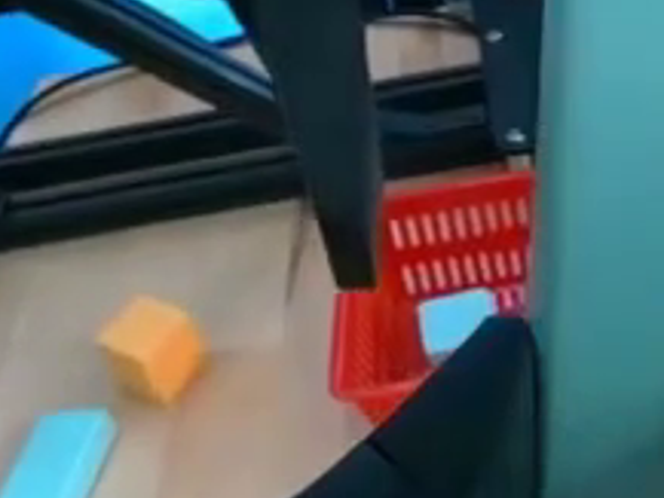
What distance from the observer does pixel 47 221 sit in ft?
1.880

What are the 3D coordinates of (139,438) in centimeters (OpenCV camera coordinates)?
(-7.7, 7.9, 45.2)

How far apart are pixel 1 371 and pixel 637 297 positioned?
0.458 meters

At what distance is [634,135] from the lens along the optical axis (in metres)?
0.087

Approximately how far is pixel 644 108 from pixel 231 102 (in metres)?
0.444

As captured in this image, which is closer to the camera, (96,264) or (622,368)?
(622,368)

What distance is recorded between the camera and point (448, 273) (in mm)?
450

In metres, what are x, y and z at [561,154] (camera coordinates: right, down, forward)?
(0.021, -0.009, 0.090)

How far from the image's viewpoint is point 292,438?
0.429m

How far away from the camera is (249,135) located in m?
0.578

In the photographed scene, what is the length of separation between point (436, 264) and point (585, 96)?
0.363m

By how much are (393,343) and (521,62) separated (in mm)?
200

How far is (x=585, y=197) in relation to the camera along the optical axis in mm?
90

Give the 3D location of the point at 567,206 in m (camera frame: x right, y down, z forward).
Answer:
(0.022, -0.004, 0.090)

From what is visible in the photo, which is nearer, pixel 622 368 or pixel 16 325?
pixel 622 368

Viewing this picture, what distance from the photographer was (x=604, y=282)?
0.299 ft

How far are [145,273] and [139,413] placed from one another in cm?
9.7

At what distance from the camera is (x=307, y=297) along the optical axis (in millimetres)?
493

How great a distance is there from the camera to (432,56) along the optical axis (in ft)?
2.065

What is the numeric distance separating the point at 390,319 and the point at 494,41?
21.7 centimetres
